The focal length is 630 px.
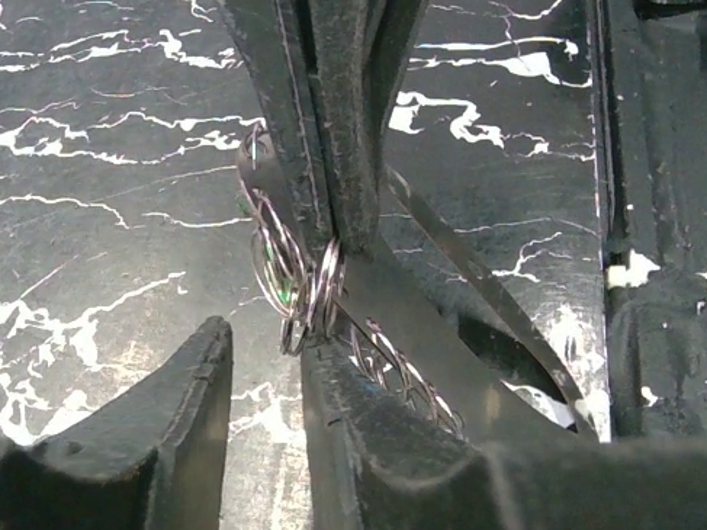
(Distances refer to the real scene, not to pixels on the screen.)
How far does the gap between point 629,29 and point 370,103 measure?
0.701 feet

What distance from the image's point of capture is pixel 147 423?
81 mm

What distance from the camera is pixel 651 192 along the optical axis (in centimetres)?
25.0

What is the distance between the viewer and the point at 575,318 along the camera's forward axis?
0.743ft

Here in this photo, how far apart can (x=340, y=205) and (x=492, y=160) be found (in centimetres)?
15.7

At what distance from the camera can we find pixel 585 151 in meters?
0.259

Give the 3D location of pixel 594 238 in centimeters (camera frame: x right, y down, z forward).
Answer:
(8.7, -1.0, 24.1)

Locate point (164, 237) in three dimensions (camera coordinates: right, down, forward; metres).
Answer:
(-0.080, -0.012, 0.258)

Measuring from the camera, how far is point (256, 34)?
4.05 inches

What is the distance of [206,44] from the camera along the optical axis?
1.026 ft

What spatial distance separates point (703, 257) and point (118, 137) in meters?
0.248

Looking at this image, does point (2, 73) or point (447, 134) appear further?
point (2, 73)

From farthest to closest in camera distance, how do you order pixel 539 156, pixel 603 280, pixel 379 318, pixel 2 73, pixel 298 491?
pixel 2 73
pixel 539 156
pixel 603 280
pixel 298 491
pixel 379 318

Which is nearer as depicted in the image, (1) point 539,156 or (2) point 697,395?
(2) point 697,395

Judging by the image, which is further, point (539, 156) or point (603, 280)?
point (539, 156)

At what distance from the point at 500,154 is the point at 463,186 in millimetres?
21

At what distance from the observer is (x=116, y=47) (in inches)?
12.56

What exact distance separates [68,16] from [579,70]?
0.270 metres

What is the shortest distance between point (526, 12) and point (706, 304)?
0.153m

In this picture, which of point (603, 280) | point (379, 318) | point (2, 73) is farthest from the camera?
point (2, 73)

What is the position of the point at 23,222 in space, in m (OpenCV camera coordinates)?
(-0.150, -0.019, 0.270)

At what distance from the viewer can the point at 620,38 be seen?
11.34 inches

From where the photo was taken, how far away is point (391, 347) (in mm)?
144
